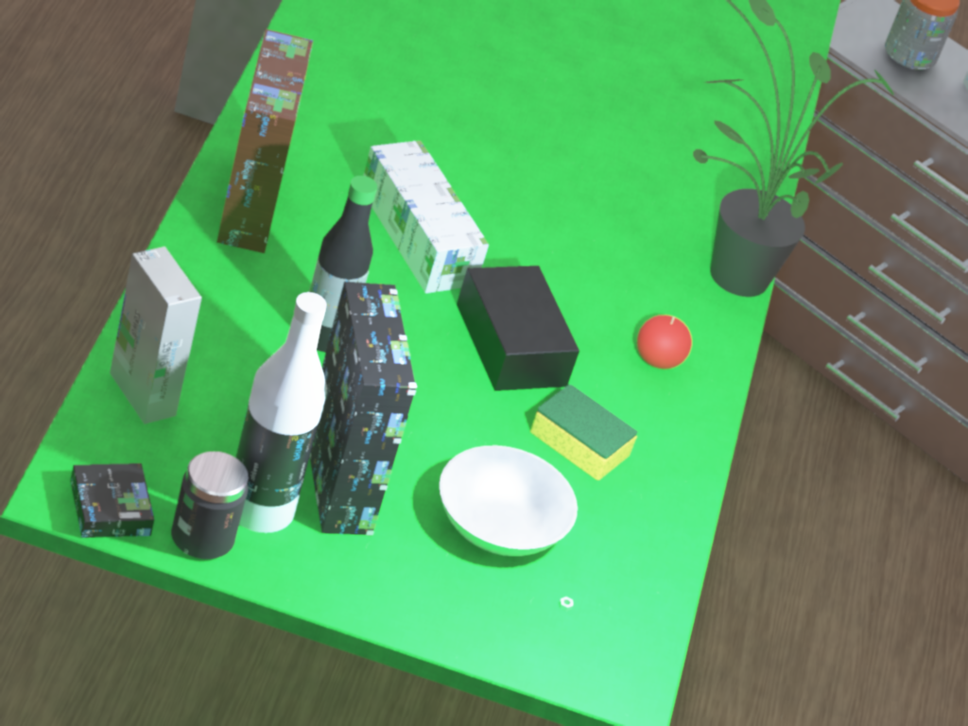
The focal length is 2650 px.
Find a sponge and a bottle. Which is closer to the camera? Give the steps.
Sponge: at (583, 431), depth ~ 301.7 cm
Bottle: at (283, 422), depth ~ 273.2 cm
Depths: 273.2 < 301.7
Closer to the camera: bottle
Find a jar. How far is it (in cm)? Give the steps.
Position in the image: (210, 506)
Opposite edges: (197, 557), (223, 453)
Size in pixels = sqrt((223 - 197)**2 + (557 - 453)**2) = 107 px
Real size ~ 11.4 cm
Distance from the camera = focal length * real size / size in pixels = 2650 * 11.4 / 107 = 282.3 cm
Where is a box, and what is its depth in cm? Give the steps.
Position in the image: (112, 500)
Opposite edges: (74, 501), (148, 499)
Size in pixels = sqrt((148 - 74)**2 + (501 - 499)**2) = 74 px
Real size ~ 7.8 cm
Distance from the camera = focal length * real size / size in pixels = 2650 * 7.8 / 74 = 279.3 cm
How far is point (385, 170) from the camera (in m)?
3.238
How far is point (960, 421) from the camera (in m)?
4.232
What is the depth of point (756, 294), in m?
3.331
